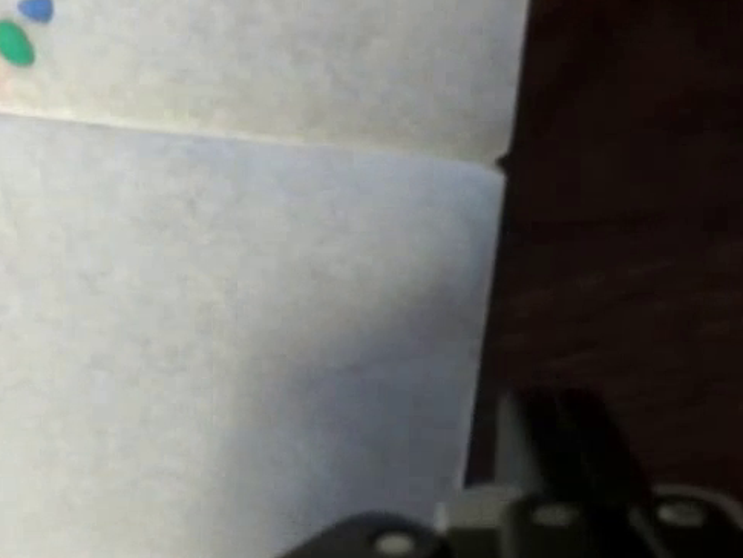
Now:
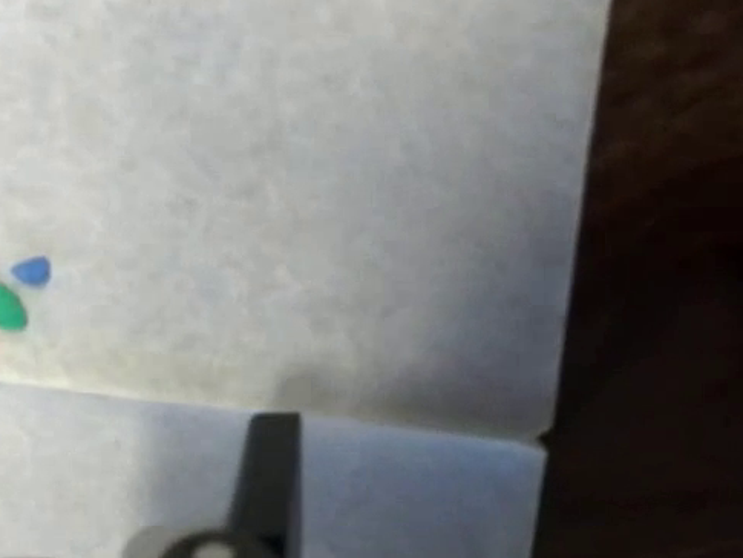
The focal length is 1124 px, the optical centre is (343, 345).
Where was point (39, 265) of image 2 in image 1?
[42, 2]
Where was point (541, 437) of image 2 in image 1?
[500, 162]
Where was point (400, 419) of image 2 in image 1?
[374, 144]
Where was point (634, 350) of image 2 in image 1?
[586, 77]
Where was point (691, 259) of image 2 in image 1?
out of view
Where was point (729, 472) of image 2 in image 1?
[672, 195]
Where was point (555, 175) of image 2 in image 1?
out of view
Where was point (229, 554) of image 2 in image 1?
on the gripper
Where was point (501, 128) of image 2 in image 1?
out of view
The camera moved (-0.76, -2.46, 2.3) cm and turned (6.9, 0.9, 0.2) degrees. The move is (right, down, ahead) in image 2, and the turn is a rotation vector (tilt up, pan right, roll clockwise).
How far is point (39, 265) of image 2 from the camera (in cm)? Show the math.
Match in image 1: (42, 2)
Lens distortion: small
Without the rotation = (42, 2) rotated by (-6.9, -0.9, -0.2) degrees = (31, 145)
Parallax in y = 145 − 265 = -120 px
Pixels from centre = 145 − 345 = -200 px
Depth = (focal length × move down − pixels from centre × move ahead) ÷ parallax = (1124 × (-2.46) − (-200) × 2.3) ÷ (-120) = (-2765.04 − (-460)) ÷ (-120) = -2305.04 ÷ (-120) = 19.2 cm
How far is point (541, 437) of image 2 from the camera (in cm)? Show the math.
Match in image 1: (500, 162)
Lens distortion: small
Without the rotation = (500, 162) rotated by (-6.9, -0.9, -0.2) degrees = (480, 299)
Parallax in y = 299 − 437 = -138 px
Pixels from centre = 299 − 345 = -46 px
Depth = (focal length × move down − pixels from centre × move ahead) ÷ parallax = (1124 × (-2.46) − (-46) × 2.3) ÷ (-138) = (-2765.04 − (-105.8)) ÷ (-138) = -2659.24 ÷ (-138) = 19.3 cm
